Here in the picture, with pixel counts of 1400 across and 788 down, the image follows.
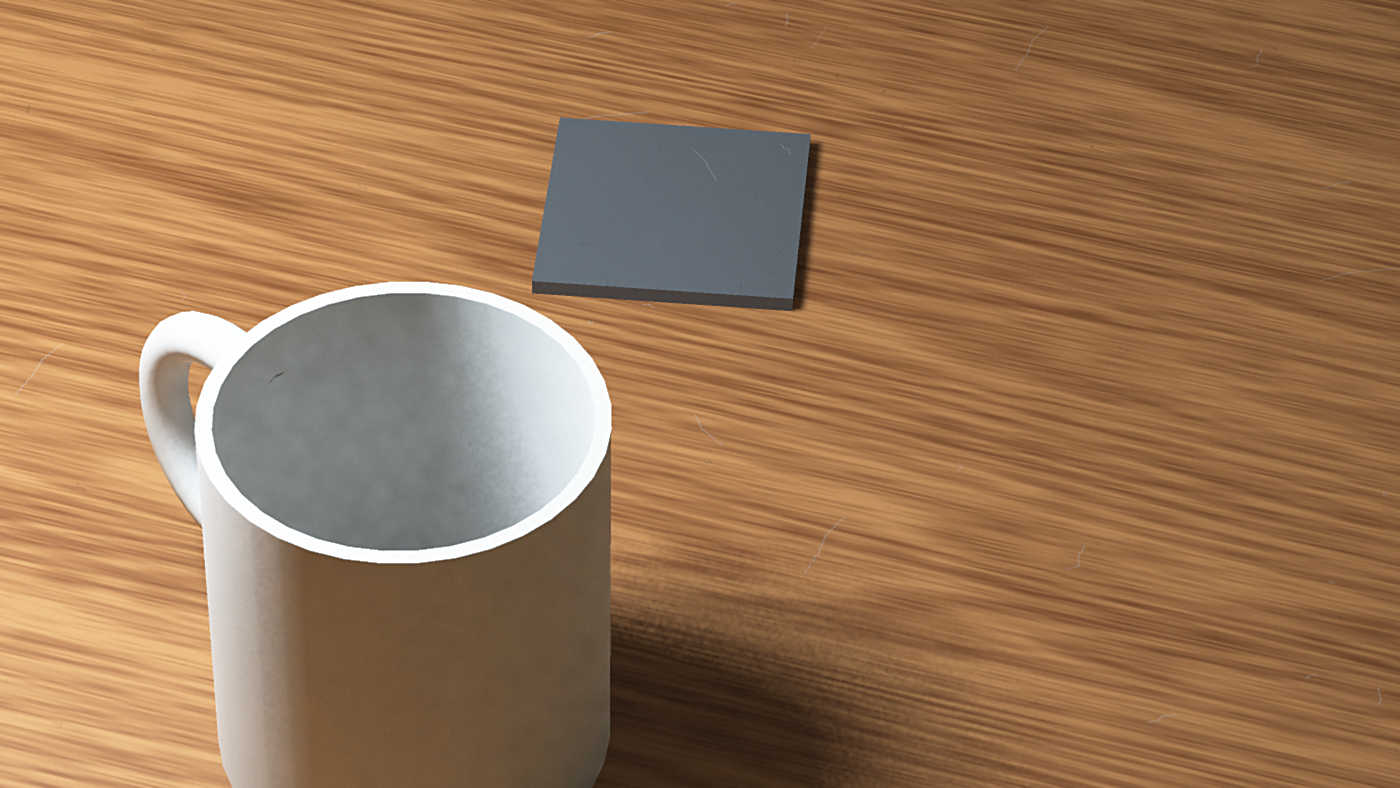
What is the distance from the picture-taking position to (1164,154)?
1086 millimetres

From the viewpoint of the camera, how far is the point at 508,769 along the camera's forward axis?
0.91 metres

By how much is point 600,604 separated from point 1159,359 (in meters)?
0.18

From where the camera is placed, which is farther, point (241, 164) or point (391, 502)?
point (241, 164)

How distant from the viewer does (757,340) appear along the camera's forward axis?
1.04m

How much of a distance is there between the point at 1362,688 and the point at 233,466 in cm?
23.4

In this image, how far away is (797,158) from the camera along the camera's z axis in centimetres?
107.7

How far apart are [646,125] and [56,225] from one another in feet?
0.45

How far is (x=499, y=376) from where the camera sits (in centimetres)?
92.7

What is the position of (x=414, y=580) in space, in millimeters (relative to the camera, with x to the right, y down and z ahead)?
(-52, 34, 865)

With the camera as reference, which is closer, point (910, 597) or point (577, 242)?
point (910, 597)

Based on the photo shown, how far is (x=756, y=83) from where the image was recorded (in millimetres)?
1103

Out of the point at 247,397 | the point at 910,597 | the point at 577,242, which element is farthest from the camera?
the point at 577,242

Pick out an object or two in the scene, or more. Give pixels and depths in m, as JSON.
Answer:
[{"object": "tile", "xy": [673, 214], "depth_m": 1.061}]

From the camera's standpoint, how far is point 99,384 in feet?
3.35

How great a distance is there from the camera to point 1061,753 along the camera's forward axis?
3.100 feet

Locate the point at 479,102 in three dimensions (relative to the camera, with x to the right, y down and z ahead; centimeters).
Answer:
(-5.1, -6.8, 109.6)

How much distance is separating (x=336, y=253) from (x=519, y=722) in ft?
0.61
